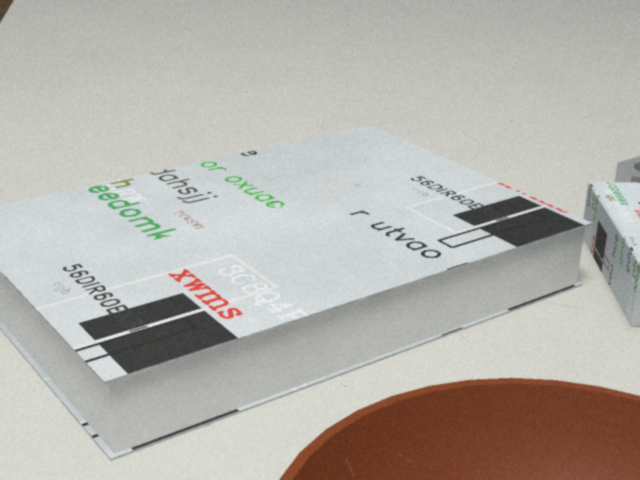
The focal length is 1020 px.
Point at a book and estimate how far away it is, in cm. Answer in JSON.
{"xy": [263, 276], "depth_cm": 36.9}
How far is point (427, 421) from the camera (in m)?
0.286
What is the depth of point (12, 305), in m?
0.374
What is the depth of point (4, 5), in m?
2.358
